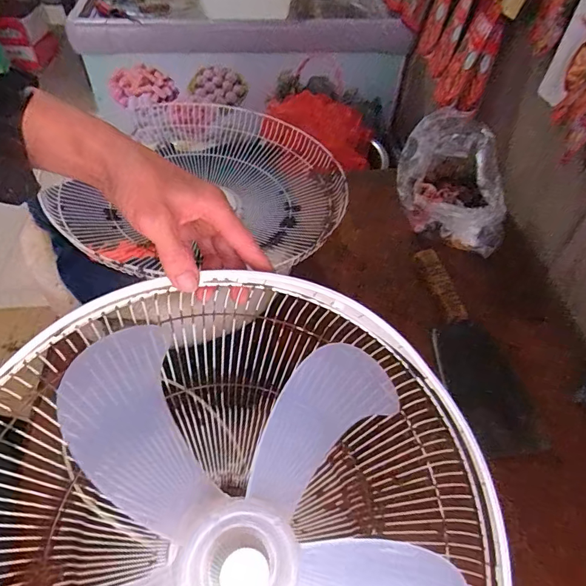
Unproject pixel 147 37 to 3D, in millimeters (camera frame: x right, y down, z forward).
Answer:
(-408, -718, 1248)

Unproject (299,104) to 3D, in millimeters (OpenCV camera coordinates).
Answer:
(17, -514, 1213)

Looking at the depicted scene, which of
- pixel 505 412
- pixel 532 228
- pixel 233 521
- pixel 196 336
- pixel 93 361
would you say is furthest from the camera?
pixel 532 228

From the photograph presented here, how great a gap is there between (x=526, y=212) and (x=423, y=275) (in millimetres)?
264

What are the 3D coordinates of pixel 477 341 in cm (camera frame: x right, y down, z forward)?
(27.7, 7.4, 66.9)

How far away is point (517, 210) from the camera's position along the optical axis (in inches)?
32.89

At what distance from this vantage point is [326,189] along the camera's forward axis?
0.725 m

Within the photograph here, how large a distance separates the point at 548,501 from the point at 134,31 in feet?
4.648

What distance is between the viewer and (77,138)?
1.113ft

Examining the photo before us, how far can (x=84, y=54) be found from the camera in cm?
126.2

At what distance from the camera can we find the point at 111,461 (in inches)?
14.63

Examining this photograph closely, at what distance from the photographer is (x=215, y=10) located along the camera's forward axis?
50.50 inches

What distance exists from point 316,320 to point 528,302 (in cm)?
45.7

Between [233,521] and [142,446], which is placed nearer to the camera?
[233,521]

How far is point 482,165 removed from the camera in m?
0.777

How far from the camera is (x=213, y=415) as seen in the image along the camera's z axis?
413 mm

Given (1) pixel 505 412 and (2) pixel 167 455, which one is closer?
(2) pixel 167 455

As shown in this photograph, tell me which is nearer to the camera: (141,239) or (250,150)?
(141,239)

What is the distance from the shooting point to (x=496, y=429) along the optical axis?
0.592 metres

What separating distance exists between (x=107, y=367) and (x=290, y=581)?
0.222m

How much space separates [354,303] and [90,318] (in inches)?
8.59

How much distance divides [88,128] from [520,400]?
0.606m

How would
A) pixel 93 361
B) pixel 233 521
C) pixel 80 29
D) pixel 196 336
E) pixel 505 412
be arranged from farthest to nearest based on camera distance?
pixel 80 29 → pixel 505 412 → pixel 196 336 → pixel 93 361 → pixel 233 521
